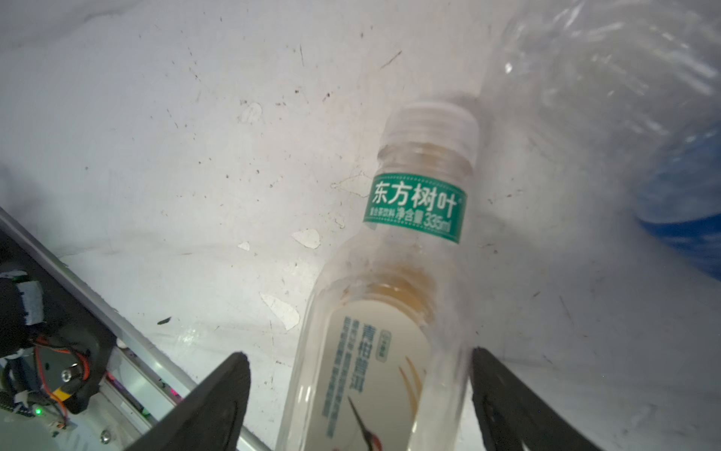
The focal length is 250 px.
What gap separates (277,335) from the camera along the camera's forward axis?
0.16 meters

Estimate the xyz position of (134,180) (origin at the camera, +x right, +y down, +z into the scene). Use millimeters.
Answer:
(-170, -27, 194)

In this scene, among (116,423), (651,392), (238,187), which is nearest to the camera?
(651,392)

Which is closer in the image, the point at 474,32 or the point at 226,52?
the point at 474,32

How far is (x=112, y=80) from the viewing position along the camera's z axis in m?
0.20

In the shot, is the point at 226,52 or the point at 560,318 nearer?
the point at 560,318

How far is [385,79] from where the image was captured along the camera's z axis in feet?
0.45

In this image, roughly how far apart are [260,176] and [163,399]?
177mm

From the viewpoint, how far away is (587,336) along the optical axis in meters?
0.11

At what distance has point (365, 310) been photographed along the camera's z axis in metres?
0.08

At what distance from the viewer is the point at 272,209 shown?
0.520ft

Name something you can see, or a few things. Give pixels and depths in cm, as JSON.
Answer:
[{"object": "tea bottle", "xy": [389, 312], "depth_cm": 7.9}]

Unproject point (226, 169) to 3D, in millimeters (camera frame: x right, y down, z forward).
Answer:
(-87, -31, 169)

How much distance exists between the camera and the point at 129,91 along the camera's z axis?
195 millimetres

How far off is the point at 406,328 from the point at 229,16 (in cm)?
20.7

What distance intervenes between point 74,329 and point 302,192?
0.23m

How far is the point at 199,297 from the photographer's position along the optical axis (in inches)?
6.91

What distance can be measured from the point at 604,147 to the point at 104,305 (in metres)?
0.34
